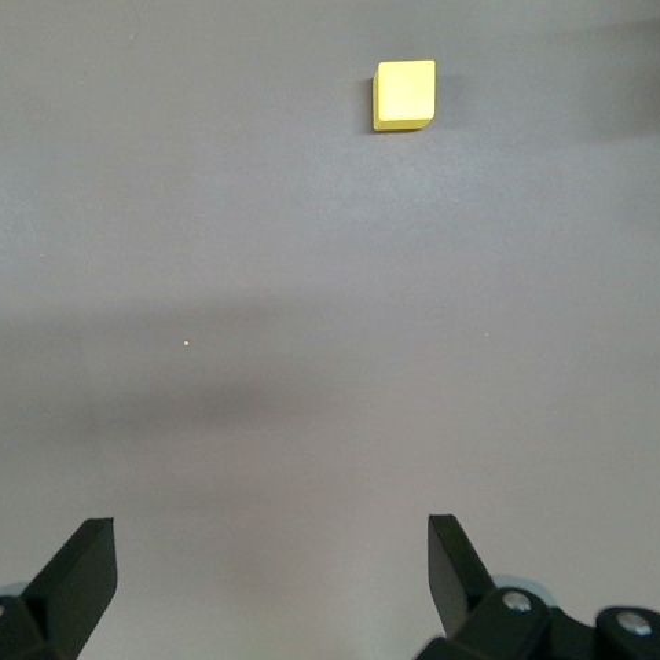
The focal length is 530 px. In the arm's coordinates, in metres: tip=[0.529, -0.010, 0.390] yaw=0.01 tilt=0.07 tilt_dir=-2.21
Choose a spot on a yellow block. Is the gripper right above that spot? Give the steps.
Yellow block: pixel (403, 83)
Spot straight below the gripper: (308, 325)
Gap right in the image ≈ 0.088 m
Gap up in the image ≈ 0.222 m
Image right, in the arm's axes = (cos(yaw), sin(yaw)) = (cos(0.01), sin(0.01)) = (1.000, 0.010)
Image up, in the arm's axes = (-sin(yaw), cos(yaw)) = (-0.010, 1.000)
Move = gap right * image right + gap up * image up = 0.088 * (1.000, 0.010) + 0.222 * (-0.010, 1.000) = (0.086, 0.223) m
Target = tip + move = (0.529, -0.010) + (0.086, 0.223) = (0.615, 0.213) m
Length of the move = sqrt(0.086^2 + 0.223^2) = 0.239 m
Lined up (within 0.02 m)? 0.239 >= 0.02, so no
